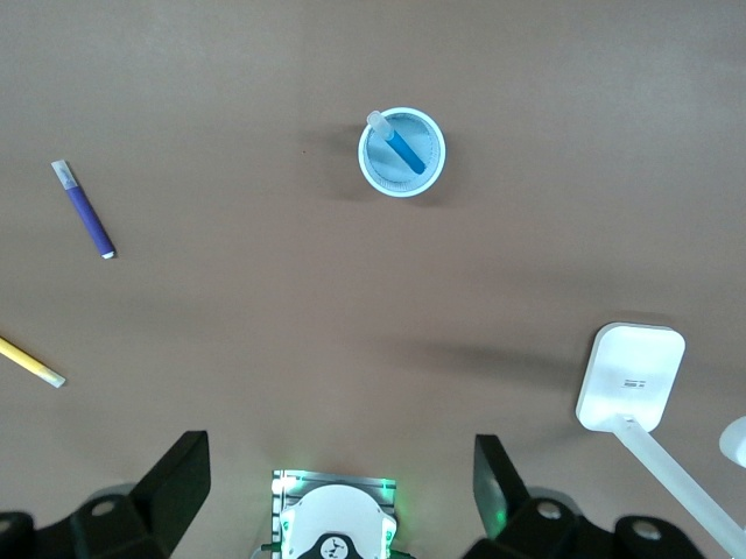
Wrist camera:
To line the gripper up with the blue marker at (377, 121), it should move 0.6 inches right and 7.3 inches up.
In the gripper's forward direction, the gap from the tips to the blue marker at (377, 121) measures 12.2 inches.
